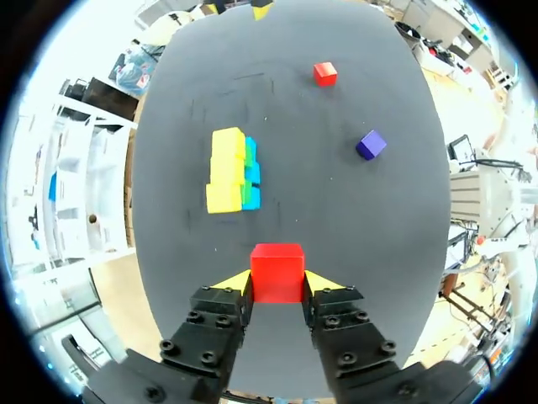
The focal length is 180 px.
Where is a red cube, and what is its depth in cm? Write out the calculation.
Position in the image: (276, 263)
Endpoints: (250, 273), (304, 273)
Size in the image = 304 − 250 = 54 px
True size ≈ 3.4 cm
Distance = focal length × true size ÷ size in the image = 180 × 3.4 ÷ 54 = 11.3 cm
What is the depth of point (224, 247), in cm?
27.9
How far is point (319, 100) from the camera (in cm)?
24.8
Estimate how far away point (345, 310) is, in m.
0.070
